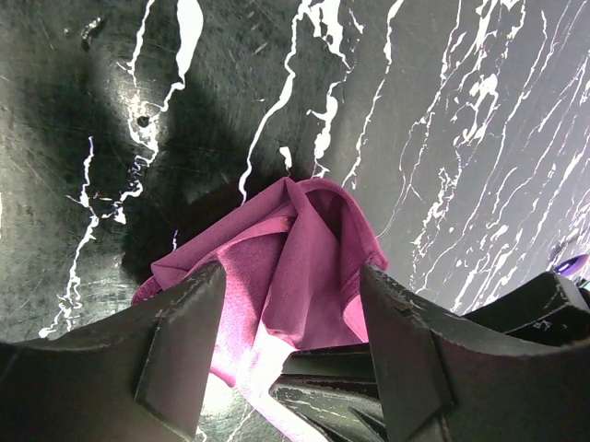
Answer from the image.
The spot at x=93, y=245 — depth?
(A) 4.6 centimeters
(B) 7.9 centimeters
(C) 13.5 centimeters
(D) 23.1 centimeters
C
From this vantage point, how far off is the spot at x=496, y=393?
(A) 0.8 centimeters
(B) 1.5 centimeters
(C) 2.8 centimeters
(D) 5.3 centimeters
D
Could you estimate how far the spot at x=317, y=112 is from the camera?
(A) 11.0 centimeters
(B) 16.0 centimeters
B
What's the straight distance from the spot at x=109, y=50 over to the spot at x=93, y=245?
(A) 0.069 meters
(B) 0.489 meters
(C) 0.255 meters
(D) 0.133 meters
A
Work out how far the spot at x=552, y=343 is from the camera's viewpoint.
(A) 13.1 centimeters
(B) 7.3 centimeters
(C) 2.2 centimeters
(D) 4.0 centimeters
A
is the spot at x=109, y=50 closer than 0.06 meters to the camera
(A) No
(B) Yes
A
